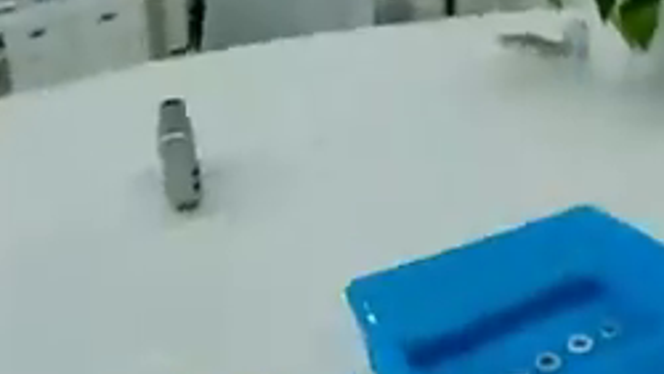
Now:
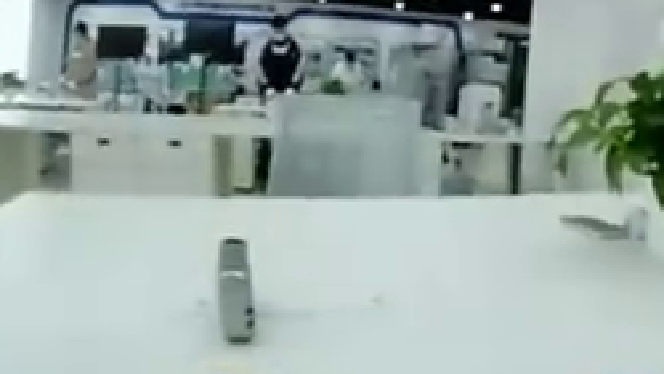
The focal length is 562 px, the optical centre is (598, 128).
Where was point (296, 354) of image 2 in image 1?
[246, 210]
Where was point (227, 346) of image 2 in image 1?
[176, 214]
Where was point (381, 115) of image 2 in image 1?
out of view
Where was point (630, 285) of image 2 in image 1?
[574, 101]
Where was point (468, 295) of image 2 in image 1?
[412, 124]
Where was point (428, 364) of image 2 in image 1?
[377, 201]
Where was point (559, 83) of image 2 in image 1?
out of view
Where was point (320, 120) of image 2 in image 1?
out of view
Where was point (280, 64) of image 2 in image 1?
out of view
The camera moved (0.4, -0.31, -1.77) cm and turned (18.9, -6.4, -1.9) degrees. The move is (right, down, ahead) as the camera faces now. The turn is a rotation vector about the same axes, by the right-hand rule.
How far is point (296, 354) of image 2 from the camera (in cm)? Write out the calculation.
Same point in image 1: (246, 210)
Lens distortion: too large to triangulate
Depth ~ 41.0 cm
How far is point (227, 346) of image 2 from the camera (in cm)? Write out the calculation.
Same point in image 1: (176, 214)
Lens distortion: too large to triangulate
Depth ~ 38.9 cm
